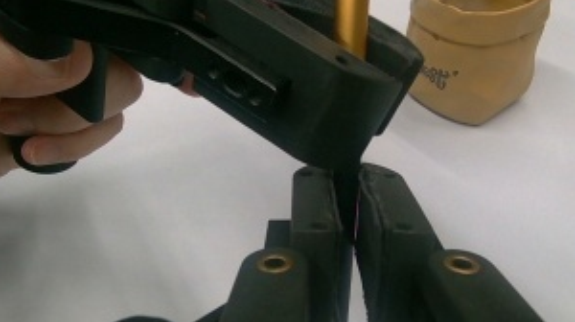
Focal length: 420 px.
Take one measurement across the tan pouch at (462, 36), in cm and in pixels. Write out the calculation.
Real size ~ 7.3 cm
Edges: (411, 23), (533, 54)
Size in the image = sqrt((533 - 411)**2 + (54 - 23)**2) = 126 px
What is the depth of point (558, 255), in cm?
20.2
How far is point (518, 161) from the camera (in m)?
0.244
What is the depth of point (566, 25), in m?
0.327
